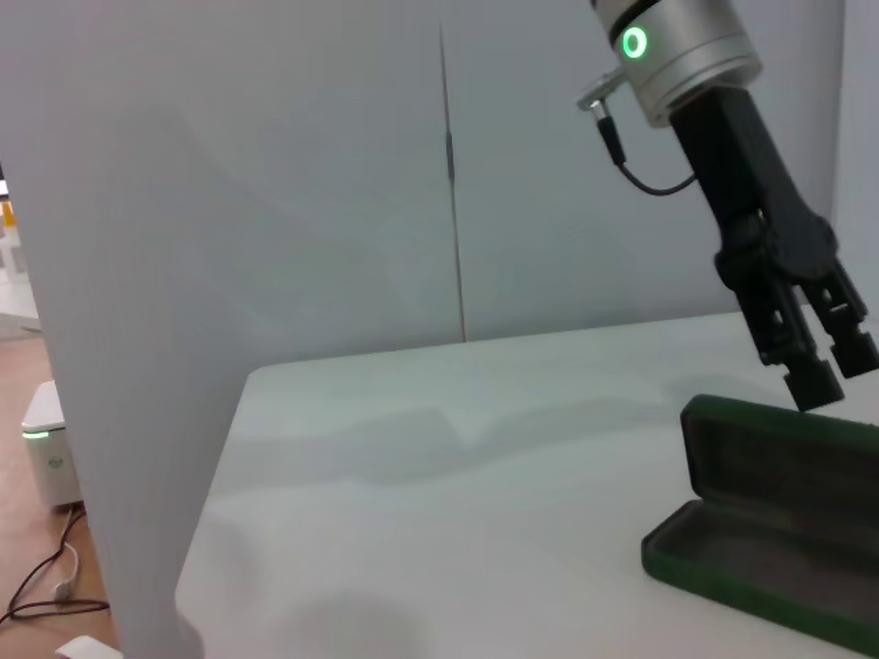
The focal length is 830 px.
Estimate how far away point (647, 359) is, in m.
0.732
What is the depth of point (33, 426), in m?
2.103
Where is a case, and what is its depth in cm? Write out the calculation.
Position in the image: (776, 542)
Endpoints: (756, 614), (815, 417)
Size in pixels = sqrt((815 - 756)**2 + (614 - 417)**2) = 206 px
Physical size ~ 10.8 cm
Depth = focal length * physical size / size in pixels = 830 * 10.8 / 206 = 43.5 cm
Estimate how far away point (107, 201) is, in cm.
72.4
